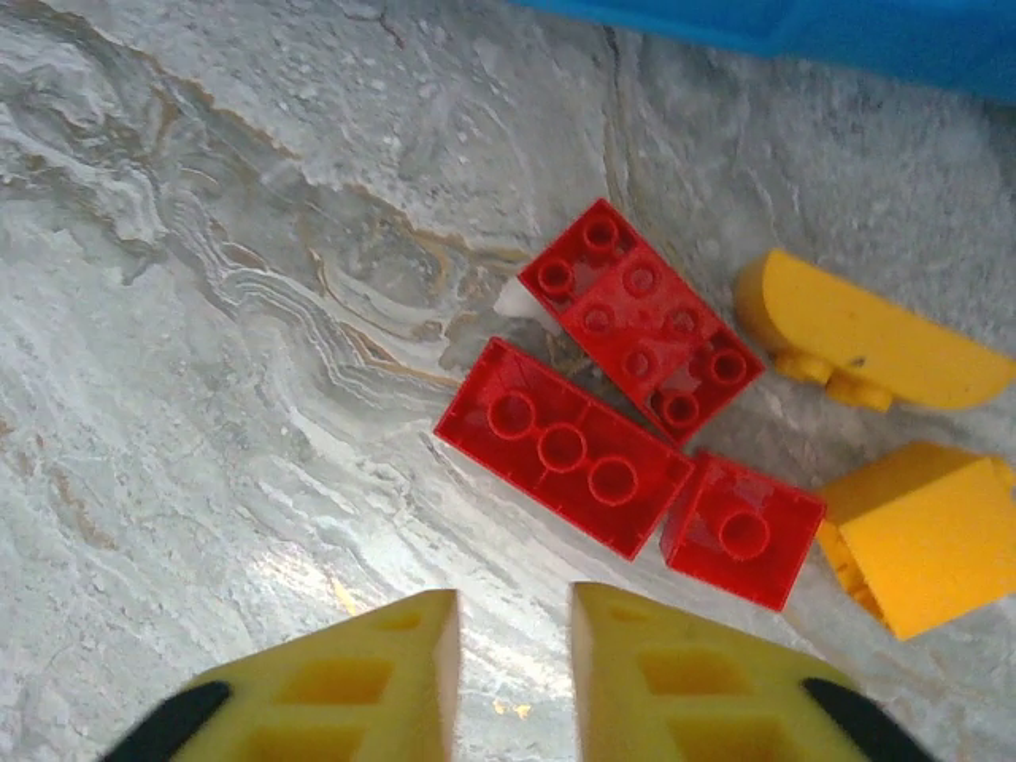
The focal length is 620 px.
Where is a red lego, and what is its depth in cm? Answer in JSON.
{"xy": [527, 424], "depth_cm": 16.9}
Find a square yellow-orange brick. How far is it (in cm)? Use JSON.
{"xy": [918, 531], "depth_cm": 14.7}
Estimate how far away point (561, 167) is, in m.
0.185
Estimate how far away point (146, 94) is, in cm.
20.1
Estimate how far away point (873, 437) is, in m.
0.177
